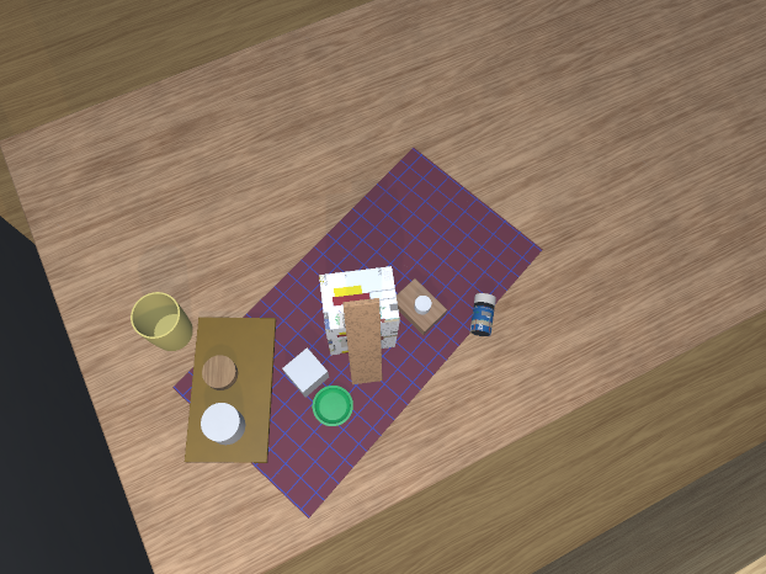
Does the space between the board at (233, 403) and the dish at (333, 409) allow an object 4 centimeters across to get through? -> yes
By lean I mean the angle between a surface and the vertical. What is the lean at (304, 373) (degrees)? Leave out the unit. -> 90
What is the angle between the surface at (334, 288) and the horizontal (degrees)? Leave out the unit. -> 0
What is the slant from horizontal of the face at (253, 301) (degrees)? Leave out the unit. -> 5
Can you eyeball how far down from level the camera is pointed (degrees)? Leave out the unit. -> 72
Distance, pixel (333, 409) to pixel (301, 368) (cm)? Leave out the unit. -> 8
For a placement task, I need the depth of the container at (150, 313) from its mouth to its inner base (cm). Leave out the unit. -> 9
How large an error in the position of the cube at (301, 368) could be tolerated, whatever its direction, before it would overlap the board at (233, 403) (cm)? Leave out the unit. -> 2
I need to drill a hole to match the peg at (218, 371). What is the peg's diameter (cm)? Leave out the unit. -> 5
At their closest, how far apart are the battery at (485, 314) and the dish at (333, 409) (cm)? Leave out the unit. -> 21
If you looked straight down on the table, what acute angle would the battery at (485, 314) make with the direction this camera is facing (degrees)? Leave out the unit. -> 6
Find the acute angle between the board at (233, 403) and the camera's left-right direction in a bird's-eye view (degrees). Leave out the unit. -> 90
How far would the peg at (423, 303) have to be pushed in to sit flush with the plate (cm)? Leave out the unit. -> 2
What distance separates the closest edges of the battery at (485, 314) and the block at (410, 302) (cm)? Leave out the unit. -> 4
